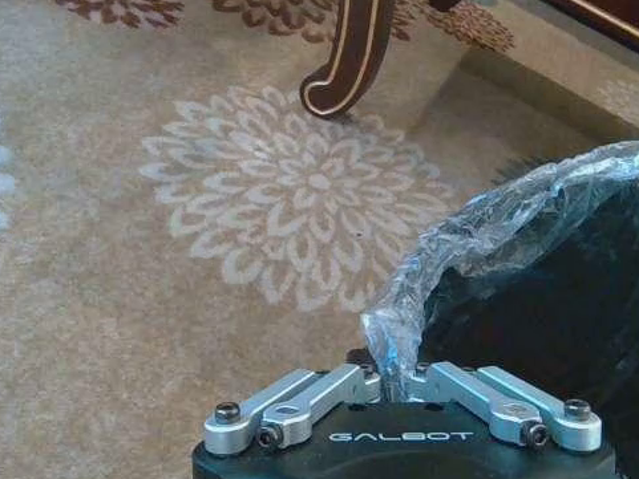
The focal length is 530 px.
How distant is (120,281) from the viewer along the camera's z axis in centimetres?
53.7

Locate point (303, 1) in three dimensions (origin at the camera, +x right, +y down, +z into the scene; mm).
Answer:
(-33, -501, 1102)

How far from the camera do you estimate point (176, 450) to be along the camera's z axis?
44.4cm

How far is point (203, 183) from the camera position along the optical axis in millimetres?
662

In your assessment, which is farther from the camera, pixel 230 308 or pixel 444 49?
pixel 444 49

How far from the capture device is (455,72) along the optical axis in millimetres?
1100

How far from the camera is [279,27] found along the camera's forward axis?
39.13 inches

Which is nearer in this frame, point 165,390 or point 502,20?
point 165,390

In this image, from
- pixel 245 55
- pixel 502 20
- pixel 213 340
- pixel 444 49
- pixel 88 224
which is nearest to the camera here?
pixel 213 340

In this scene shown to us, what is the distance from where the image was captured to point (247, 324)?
1.785 ft

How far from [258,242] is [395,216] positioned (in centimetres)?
20.7

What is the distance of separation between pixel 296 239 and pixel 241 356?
17.8cm

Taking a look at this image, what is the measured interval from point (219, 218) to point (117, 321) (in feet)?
0.577

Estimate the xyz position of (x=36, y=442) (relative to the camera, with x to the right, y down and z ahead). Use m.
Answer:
(-0.219, 0.158, 0.421)

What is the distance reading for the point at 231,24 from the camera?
37.29 inches

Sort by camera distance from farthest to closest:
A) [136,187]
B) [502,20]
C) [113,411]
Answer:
[502,20], [136,187], [113,411]

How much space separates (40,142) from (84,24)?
28.4cm

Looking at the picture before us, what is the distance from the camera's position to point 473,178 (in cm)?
84.8

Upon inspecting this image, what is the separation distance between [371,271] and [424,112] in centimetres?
42.7

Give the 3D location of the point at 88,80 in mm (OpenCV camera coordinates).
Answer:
(-313, -217, 730)

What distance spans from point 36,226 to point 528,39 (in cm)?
131.3

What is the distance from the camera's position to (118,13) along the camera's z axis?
0.861m

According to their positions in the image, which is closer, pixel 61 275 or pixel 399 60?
pixel 61 275
